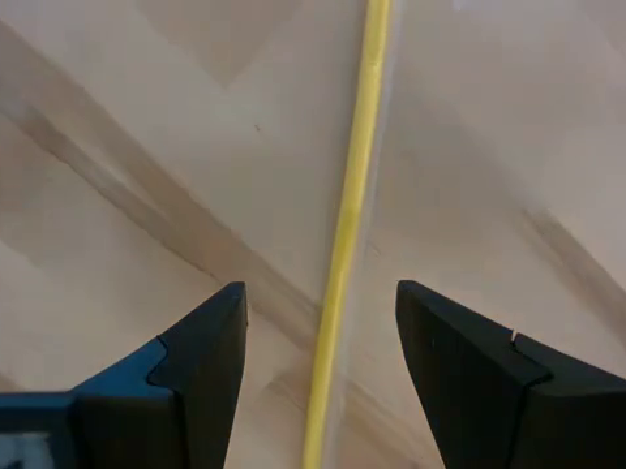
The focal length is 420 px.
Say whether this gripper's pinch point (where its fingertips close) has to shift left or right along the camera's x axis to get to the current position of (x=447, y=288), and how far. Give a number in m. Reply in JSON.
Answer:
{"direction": "right", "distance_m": 0.039}

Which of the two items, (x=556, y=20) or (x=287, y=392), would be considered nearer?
(x=556, y=20)

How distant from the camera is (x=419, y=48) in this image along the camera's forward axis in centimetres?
12.3

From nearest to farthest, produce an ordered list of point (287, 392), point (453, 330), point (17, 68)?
point (453, 330)
point (17, 68)
point (287, 392)

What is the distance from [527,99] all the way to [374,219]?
2.23 inches

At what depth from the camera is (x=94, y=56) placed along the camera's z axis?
0.121 meters

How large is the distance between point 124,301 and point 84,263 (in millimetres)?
18

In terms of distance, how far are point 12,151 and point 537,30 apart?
0.161m

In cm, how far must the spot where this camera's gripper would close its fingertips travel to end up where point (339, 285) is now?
3.1

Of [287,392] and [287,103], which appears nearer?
[287,103]

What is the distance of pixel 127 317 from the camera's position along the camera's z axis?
0.463 ft

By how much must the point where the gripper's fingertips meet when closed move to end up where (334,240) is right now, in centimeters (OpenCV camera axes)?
(0.2, -1.6, 2.7)

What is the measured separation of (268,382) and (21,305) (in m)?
0.088

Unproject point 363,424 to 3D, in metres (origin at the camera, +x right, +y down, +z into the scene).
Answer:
(0.018, 0.068, 0.153)

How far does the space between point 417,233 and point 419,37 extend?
58 mm

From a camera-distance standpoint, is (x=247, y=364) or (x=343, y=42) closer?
(x=343, y=42)

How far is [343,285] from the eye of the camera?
5.52 inches

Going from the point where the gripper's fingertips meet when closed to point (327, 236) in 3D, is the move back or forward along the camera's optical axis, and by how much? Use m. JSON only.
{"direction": "forward", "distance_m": 0.026}

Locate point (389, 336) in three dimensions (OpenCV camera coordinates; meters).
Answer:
(0.026, 0.035, 0.145)

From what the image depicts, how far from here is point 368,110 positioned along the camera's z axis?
4.99 inches

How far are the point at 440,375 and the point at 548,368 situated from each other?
2.4 centimetres

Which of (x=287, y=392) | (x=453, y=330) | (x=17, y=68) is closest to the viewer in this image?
(x=453, y=330)

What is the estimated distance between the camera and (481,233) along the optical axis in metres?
0.137

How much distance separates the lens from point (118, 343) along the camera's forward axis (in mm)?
144

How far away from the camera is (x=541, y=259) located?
0.140m

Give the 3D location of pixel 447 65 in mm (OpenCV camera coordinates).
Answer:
(39, -49, 125)

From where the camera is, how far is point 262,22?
0.394ft
